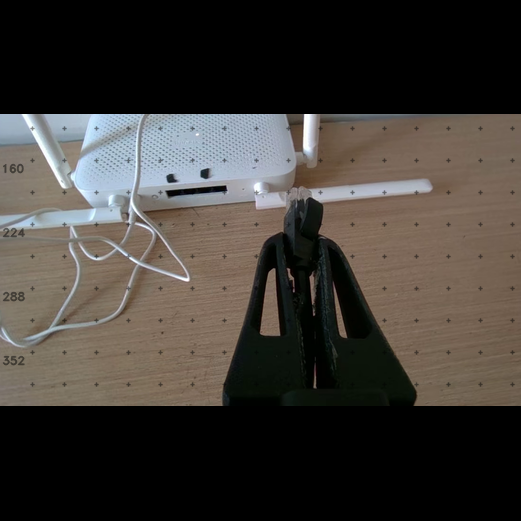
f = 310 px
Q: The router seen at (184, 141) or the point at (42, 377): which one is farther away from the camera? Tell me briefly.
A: The router seen at (184, 141).
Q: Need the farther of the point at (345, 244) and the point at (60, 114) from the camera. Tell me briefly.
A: I'd go with the point at (60, 114).
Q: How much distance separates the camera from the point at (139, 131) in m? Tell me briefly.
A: The depth is 0.30 m.
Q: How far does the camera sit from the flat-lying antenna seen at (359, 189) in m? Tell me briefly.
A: That's 0.28 m.
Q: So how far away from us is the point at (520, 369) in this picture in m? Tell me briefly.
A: Close to 0.21 m.
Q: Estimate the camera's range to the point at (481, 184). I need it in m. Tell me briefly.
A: 0.29 m.
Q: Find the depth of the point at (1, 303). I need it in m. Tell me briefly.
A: The camera is 0.28 m from the point at (1, 303).
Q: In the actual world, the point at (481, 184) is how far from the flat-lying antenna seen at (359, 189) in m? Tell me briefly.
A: approx 0.13 m
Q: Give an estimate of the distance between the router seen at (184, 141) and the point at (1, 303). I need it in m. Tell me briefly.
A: It comes to 0.22 m.
